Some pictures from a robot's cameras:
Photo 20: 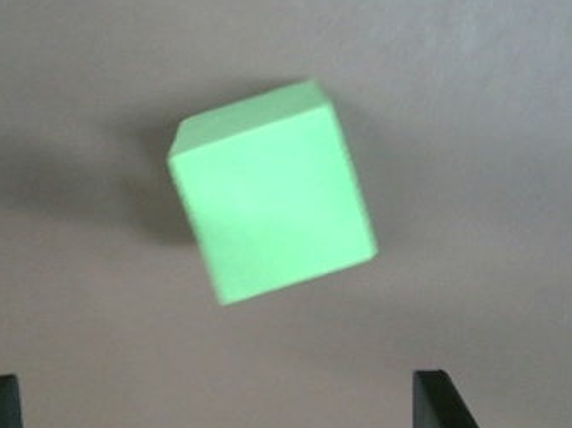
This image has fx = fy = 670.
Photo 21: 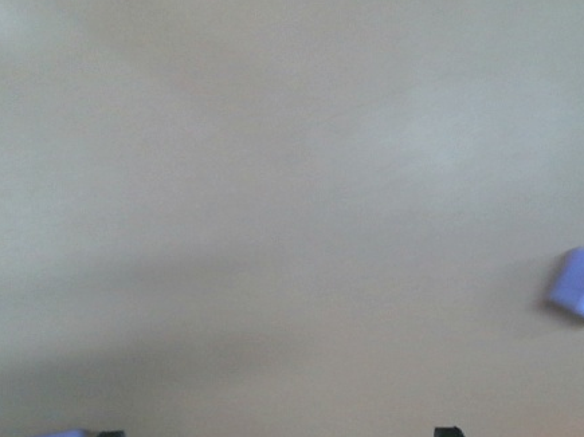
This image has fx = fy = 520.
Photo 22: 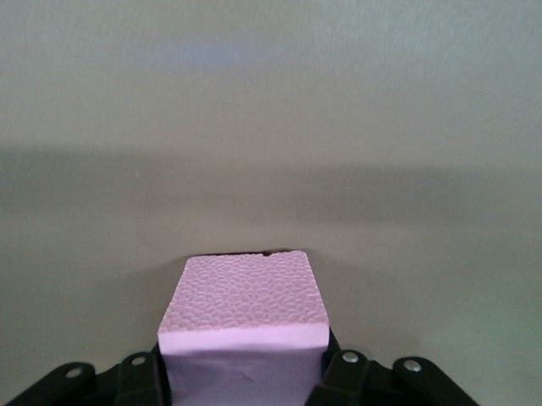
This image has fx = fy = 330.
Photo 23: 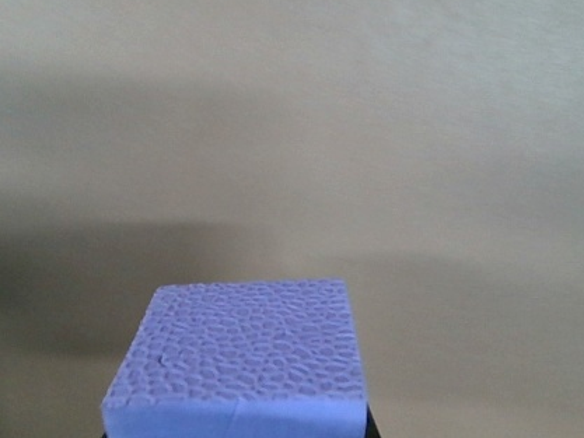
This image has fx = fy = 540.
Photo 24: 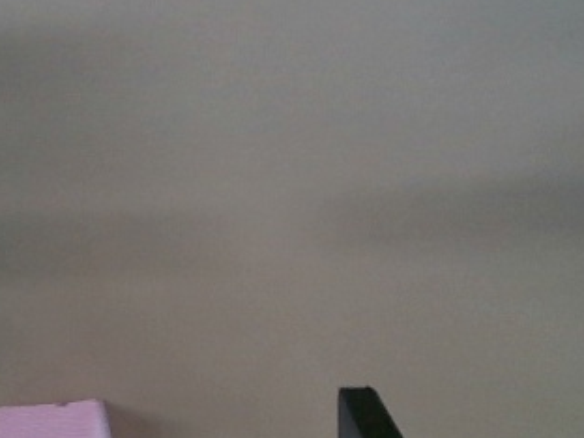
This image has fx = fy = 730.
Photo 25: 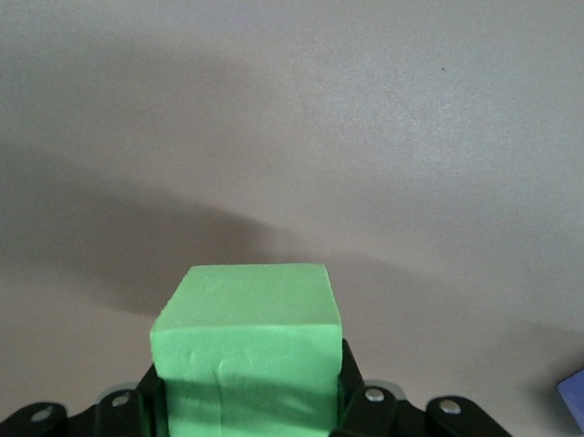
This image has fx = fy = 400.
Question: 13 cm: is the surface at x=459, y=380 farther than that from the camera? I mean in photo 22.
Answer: Yep.

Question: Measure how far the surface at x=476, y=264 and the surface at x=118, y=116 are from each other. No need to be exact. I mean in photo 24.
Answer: My estimate is 18 cm.

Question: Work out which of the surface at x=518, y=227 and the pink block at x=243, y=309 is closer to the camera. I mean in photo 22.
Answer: Pretty sure it's the pink block at x=243, y=309.

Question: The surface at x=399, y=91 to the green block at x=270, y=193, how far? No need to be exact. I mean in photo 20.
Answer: 9 cm

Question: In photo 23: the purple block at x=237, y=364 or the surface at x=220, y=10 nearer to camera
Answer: Looks like the purple block at x=237, y=364.

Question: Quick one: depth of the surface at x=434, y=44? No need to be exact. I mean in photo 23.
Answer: It's 24 cm away.

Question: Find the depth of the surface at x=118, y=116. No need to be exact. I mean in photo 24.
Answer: Around 32 cm.

